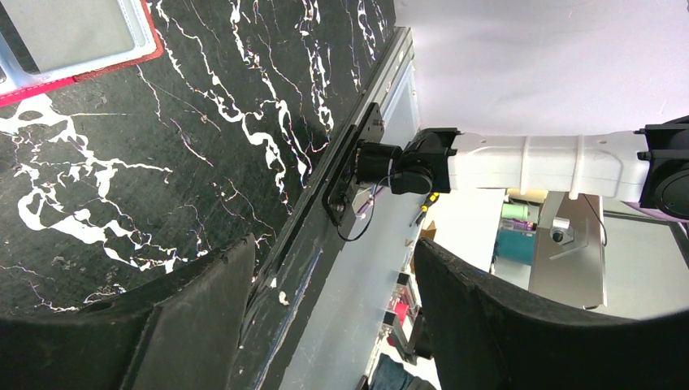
In the left-right direction, the grey credit card near (61, 32) is displaced from the claw by 5 inches to the left.
Measured from the camera, the grey credit card near (61, 32) is 7 inches away.
